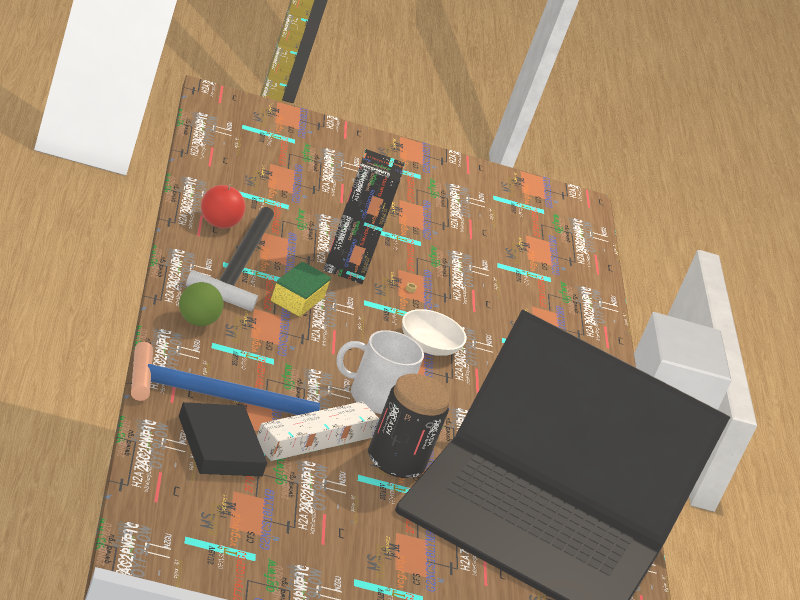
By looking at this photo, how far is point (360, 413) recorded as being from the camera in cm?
326.1

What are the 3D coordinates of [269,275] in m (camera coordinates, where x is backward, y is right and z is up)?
(-3.568, -0.208, 0.039)

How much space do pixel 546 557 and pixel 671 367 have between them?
1.398 meters

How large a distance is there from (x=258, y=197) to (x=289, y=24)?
1.729 metres

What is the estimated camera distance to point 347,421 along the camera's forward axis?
3.234m

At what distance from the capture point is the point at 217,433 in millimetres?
3130

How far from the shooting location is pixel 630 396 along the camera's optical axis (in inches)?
130.03

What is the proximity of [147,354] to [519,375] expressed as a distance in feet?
1.812

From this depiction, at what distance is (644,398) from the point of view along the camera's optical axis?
3299mm

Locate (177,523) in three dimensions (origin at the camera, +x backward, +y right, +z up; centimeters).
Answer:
(-298.2, -29.6, -29.8)

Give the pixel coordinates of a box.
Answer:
(364, 216)

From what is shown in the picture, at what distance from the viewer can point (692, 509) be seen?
4.768 meters

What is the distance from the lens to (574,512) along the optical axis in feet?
10.722

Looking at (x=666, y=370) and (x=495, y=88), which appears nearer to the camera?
(x=666, y=370)

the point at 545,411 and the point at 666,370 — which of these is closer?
the point at 545,411

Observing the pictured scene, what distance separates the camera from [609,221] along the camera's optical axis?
4.086 m

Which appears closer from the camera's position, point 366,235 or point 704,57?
point 366,235

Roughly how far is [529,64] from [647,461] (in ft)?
8.134
